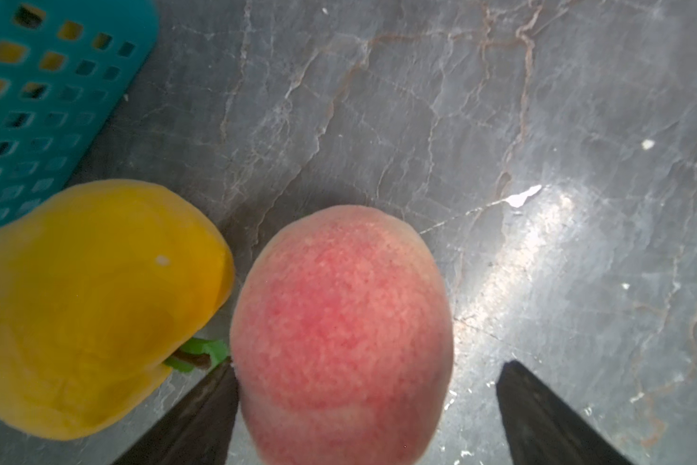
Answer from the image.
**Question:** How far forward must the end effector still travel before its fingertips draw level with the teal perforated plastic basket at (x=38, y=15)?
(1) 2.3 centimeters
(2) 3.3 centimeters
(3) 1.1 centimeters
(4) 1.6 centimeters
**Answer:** (2) 3.3 centimeters

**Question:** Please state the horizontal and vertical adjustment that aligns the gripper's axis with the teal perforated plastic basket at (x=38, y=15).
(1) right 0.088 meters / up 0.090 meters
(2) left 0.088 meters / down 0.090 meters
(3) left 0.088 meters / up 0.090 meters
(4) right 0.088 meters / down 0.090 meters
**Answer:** (3) left 0.088 meters / up 0.090 meters

